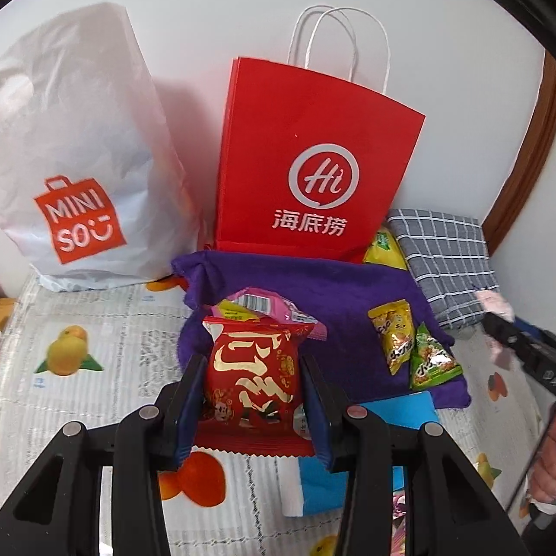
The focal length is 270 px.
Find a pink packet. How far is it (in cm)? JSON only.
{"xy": [269, 303], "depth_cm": 23.9}
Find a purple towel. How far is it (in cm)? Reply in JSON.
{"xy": [334, 291], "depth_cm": 36.4}
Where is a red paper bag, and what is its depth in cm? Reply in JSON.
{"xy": [317, 151], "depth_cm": 24.5}
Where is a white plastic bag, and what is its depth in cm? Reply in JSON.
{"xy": [82, 174], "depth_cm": 18.5}
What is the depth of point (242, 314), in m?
0.224
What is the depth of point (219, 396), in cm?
9.5
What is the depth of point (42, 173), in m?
0.170
